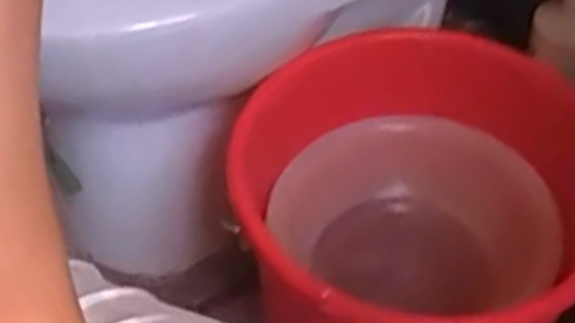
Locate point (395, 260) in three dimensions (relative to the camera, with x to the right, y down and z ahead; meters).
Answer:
(0.097, 0.090, 0.861)

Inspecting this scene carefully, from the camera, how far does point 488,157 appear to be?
0.830m

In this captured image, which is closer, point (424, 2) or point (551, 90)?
point (551, 90)

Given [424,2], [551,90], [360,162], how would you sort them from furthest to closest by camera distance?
[424,2] → [360,162] → [551,90]

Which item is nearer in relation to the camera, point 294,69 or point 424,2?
point 294,69

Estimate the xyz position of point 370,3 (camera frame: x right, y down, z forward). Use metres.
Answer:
(0.092, -0.176, 1.067)

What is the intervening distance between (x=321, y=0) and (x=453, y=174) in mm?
191

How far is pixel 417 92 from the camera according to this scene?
82.2cm

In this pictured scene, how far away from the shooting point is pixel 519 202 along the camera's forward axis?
2.705 feet

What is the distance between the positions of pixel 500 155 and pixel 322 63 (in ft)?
0.571

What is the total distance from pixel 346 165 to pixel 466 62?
0.147 m

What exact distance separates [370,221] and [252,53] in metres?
0.186

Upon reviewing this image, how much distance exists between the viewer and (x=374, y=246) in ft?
2.840

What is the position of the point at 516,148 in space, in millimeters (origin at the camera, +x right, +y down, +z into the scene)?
(198, -11, 821)

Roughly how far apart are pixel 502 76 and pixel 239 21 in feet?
0.751

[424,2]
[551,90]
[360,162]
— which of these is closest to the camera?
[551,90]

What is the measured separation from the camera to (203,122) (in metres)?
0.834

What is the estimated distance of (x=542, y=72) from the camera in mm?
783

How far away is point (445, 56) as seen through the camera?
81.0 centimetres

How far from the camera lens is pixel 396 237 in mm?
861

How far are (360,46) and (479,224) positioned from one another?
0.188 m

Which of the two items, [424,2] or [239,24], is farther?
[424,2]

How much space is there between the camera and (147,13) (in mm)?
851
